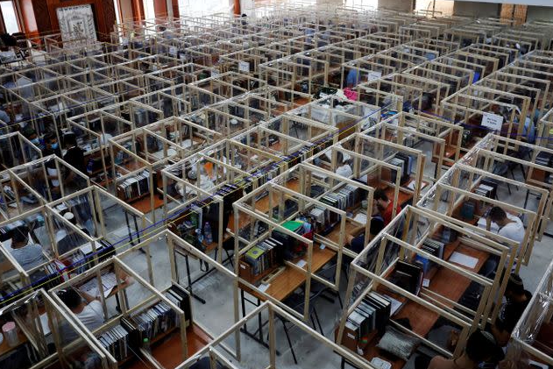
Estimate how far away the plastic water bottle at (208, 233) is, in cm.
702.3
